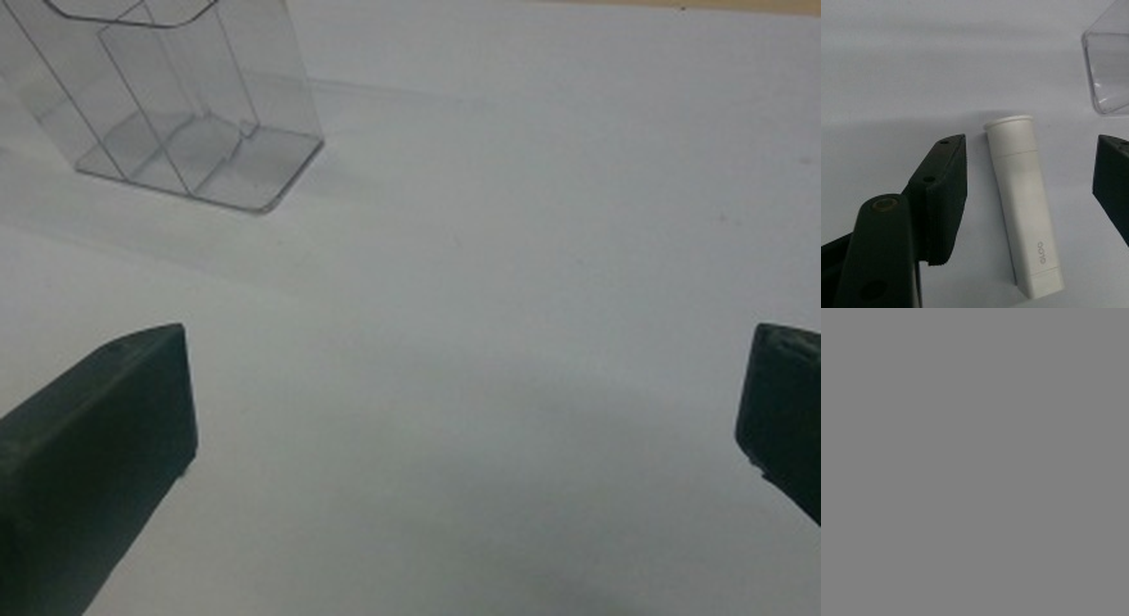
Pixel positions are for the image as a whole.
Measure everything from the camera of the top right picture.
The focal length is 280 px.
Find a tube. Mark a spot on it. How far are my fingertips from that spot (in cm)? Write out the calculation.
Where the fingertips would meet: at (1037, 159), depth ≈ 11.2 cm
Tube: at (1026, 207), depth ≈ 13.7 cm
Forward = object depth - fingertip depth = 13.7 - 11.2 = 2.5 cm
Right of the fingertips ≈ -0.3 cm
Down from the fingertips ≈ 2.4 cm
Total distance = √(forward² + right² + down²) = √(2.5² + (-0.3)² + 2.4²) = 3.5 cm
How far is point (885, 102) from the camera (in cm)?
14.6
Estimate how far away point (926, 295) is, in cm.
13.8
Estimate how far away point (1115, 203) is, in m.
0.098
